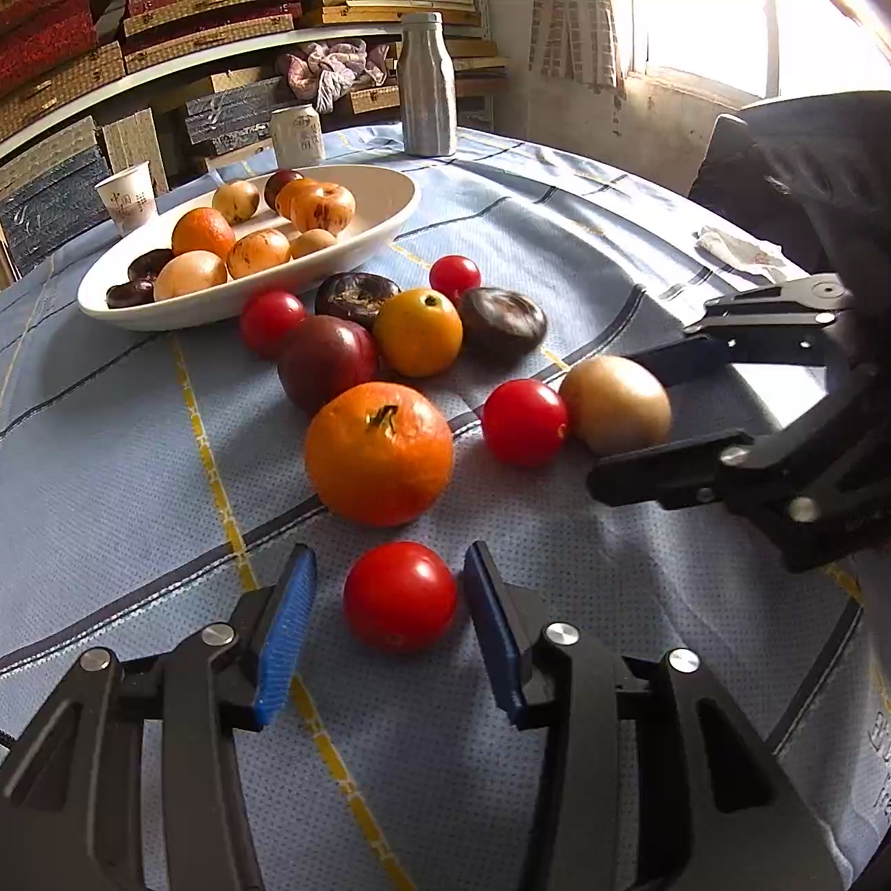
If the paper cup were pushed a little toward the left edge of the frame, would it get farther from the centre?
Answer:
yes
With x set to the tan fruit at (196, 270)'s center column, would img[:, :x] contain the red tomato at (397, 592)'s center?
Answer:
no
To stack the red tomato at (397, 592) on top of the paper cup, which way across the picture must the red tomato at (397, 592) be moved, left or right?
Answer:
left
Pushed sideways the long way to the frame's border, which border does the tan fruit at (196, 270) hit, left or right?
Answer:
right
